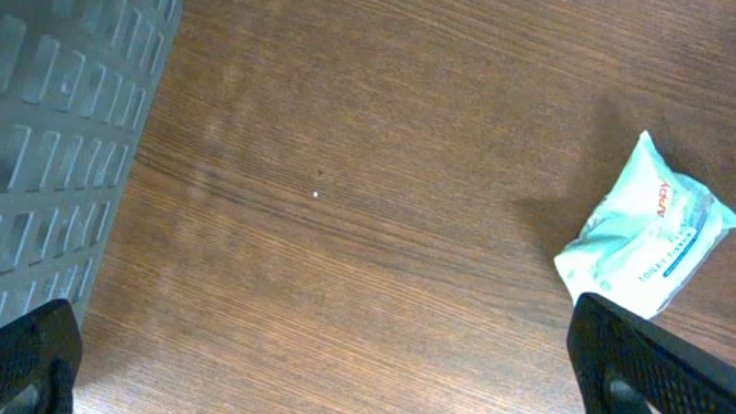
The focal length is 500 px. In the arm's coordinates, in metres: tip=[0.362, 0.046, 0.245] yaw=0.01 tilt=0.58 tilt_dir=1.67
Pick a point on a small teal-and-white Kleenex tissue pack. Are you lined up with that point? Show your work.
Small teal-and-white Kleenex tissue pack: at (655, 229)
Spot straight below the gripper: (347, 241)
Offset right in the image ≈ 0.192 m
Offset up in the image ≈ 0.012 m
Image right, in the arm's axes = (cos(yaw), sin(yaw)) = (cos(0.01), sin(0.01)) = (1.000, 0.010)
Image up, in the arm's axes = (-sin(yaw), cos(yaw)) = (-0.010, 1.000)
Move = offset right × image right + offset up × image up = 0.192 × (1.000, 0.010) + 0.012 × (-0.010, 1.000) = (0.192, 0.014) m
Target = tip + move = (0.362, 0.046) + (0.192, 0.014) = (0.554, 0.060) m
Distance to move = √(0.192² + 0.014²) = 0.193 m
Lined up (within 0.02 m)? 0.193 ≥ 0.02, so no
